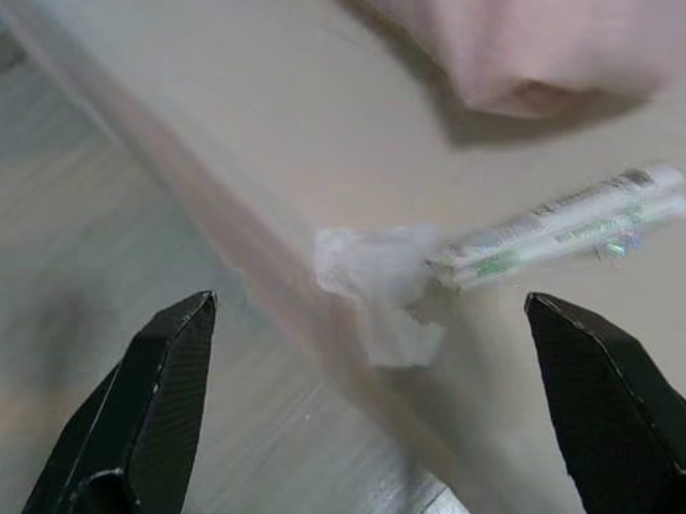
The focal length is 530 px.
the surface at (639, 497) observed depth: 74 mm
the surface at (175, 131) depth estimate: 368 mm
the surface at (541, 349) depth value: 108 mm
